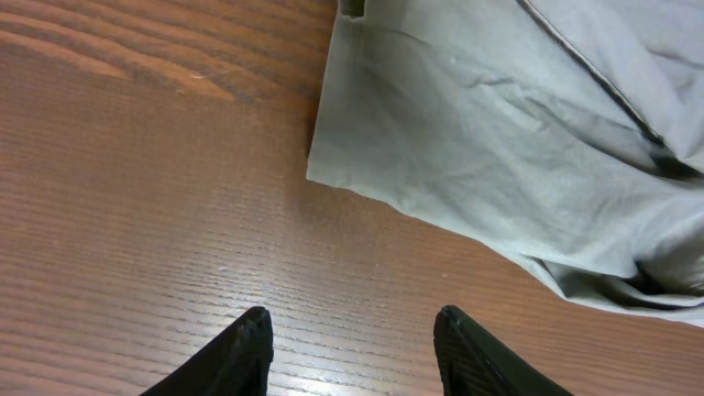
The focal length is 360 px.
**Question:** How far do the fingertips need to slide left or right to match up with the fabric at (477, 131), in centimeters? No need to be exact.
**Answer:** right by 8 centimeters

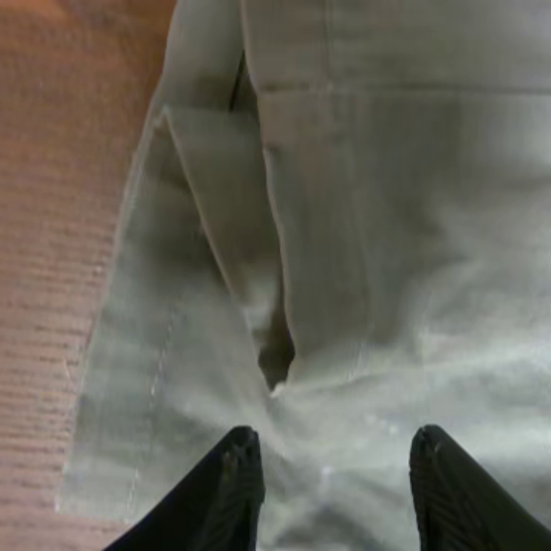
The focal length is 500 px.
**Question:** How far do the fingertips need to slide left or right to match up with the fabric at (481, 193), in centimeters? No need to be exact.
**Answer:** right by 4 centimeters

